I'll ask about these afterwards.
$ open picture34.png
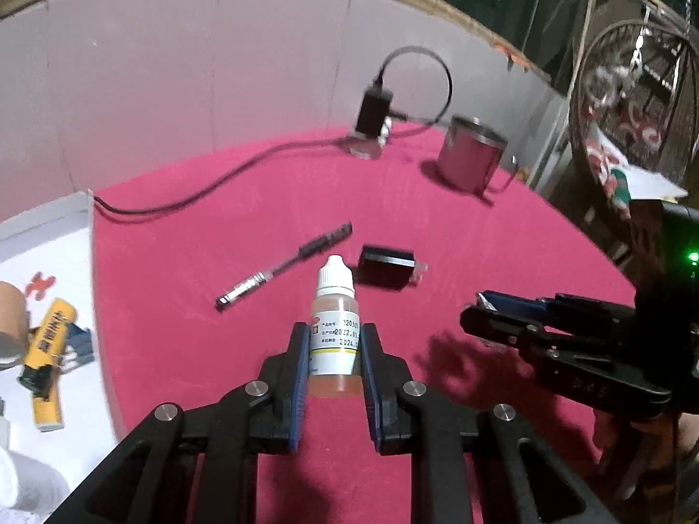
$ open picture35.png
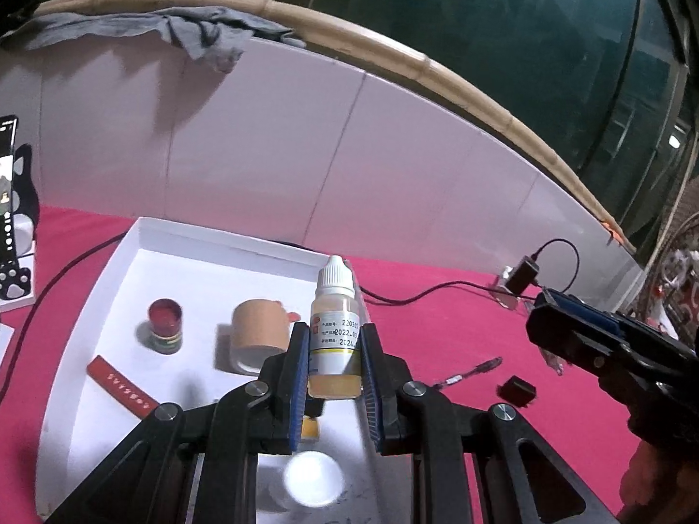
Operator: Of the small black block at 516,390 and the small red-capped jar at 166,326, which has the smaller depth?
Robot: small red-capped jar
